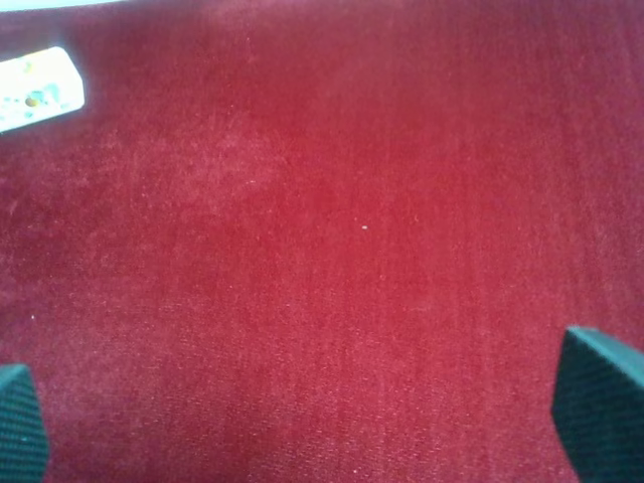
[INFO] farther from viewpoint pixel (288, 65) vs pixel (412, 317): pixel (288, 65)
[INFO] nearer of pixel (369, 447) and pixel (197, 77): pixel (369, 447)
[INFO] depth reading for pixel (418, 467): 34.7 centimeters
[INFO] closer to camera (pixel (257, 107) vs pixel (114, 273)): pixel (114, 273)
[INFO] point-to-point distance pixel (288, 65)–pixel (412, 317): 27.4 centimeters
